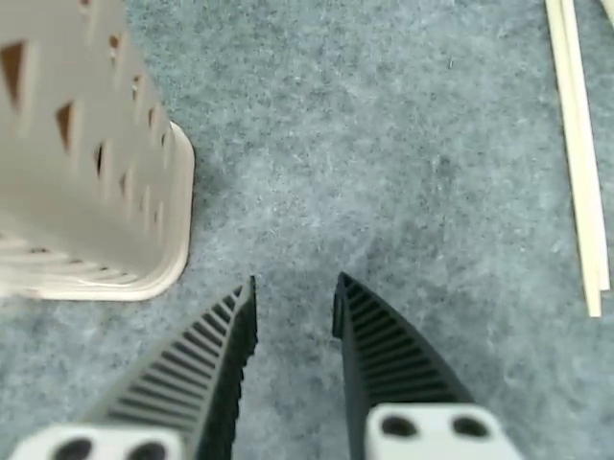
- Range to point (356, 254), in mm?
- 163 mm
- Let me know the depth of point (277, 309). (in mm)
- 158 mm
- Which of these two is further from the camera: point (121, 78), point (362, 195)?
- point (362, 195)
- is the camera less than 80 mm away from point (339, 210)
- no
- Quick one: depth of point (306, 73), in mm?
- 180 mm
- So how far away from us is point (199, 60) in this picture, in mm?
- 179 mm
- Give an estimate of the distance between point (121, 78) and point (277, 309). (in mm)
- 91 mm
